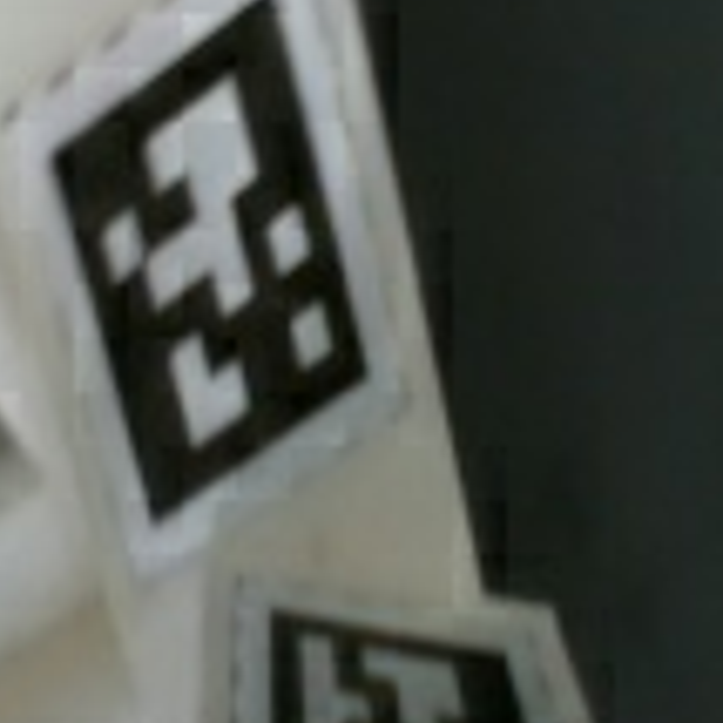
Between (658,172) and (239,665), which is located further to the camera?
(658,172)

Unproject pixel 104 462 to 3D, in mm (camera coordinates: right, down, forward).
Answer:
(-22, 5, 91)

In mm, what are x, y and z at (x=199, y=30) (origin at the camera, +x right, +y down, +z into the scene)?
(-13, -15, 85)

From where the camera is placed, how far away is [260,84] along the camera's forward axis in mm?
86

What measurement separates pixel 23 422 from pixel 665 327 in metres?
0.134

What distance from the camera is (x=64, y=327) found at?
88 mm

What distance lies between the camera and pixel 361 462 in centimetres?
9.2

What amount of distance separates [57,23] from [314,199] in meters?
0.022

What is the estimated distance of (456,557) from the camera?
3.73 inches

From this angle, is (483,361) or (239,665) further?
(483,361)

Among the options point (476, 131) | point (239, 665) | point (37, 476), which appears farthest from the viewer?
point (476, 131)

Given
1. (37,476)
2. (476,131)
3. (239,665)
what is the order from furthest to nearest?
(476,131)
(37,476)
(239,665)

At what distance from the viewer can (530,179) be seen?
0.629ft

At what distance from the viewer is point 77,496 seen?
99 mm

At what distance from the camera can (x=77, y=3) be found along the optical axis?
83mm

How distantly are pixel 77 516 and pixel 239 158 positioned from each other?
28 mm

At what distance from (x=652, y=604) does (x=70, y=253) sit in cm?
15.0

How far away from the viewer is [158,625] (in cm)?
9.3

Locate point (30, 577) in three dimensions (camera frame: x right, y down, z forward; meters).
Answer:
(-0.032, 0.012, 0.101)

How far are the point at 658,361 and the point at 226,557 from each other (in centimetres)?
12.7

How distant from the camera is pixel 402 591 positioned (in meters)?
0.094
